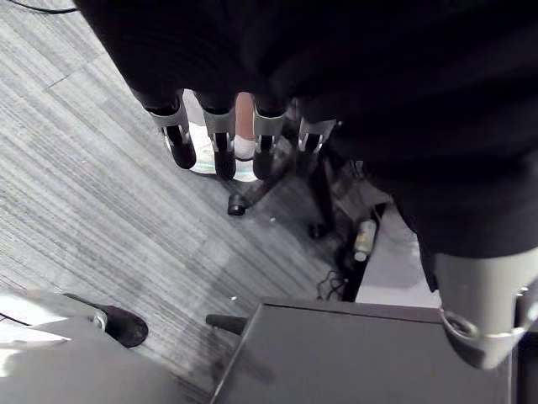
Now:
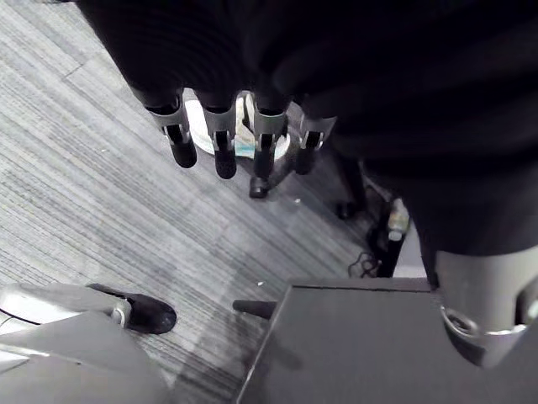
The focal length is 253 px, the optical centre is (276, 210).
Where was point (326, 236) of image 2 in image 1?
[299, 252]
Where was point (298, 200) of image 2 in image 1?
[274, 219]
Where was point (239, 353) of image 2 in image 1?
[208, 367]
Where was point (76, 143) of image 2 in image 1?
[57, 153]
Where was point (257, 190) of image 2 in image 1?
[235, 208]
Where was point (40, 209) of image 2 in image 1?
[15, 216]
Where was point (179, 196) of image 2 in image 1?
[158, 210]
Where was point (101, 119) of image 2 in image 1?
[84, 130]
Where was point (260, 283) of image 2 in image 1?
[233, 297]
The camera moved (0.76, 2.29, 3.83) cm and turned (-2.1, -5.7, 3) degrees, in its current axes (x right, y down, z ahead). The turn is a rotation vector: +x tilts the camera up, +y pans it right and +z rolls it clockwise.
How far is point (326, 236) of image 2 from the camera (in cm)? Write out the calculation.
In image 1: (299, 252)
Lens distortion: small
Corrected for the turn = (299, 252) rotated by (2.1, 5.7, -3) degrees = (326, 241)
Shift in y = 241 - 236 = 5 px, too small to triangulate
Depth by eye: about 80.7 cm
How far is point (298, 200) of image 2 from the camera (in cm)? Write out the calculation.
In image 1: (274, 219)
Lens distortion: small
Corrected for the turn = (274, 219) rotated by (2.1, 5.7, -3) degrees = (299, 209)
Shift in y = 209 - 200 = 9 px, too small to triangulate
Depth by eye: about 76.8 cm
